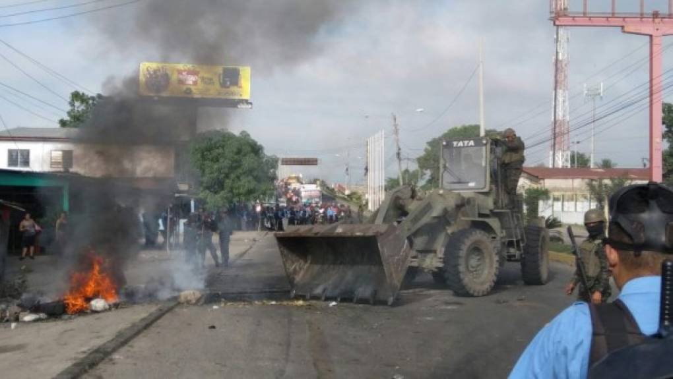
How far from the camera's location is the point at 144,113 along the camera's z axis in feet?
42.3

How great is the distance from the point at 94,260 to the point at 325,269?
4030 millimetres

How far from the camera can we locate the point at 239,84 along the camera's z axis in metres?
11.6

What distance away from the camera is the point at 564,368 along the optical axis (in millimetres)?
1654

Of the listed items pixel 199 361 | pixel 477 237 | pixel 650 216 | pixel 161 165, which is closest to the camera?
pixel 650 216

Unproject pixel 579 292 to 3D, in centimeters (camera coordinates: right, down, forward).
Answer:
(239, 101, 643)

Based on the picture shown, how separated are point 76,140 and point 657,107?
982 inches

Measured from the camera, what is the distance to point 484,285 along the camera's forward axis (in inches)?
468

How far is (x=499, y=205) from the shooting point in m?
13.5

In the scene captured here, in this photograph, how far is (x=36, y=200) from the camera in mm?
22766

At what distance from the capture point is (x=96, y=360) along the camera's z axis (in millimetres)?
6766

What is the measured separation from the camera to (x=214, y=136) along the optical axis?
15961 mm

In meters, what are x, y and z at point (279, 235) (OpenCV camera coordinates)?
(-0.99, 0.80, 11.36)

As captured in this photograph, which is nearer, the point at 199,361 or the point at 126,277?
the point at 199,361

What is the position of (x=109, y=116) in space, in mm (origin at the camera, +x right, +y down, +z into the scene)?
(-4514, -1459, 13047)

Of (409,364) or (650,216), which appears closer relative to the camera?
(650,216)

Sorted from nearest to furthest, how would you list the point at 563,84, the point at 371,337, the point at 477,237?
the point at 371,337 < the point at 477,237 < the point at 563,84

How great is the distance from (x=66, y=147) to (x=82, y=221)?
282 inches

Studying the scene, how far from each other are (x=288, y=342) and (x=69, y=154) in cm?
1205

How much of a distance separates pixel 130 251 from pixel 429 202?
5.74m

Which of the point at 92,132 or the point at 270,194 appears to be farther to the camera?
the point at 270,194

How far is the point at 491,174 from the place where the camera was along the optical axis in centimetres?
1334

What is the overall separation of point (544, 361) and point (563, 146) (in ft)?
205
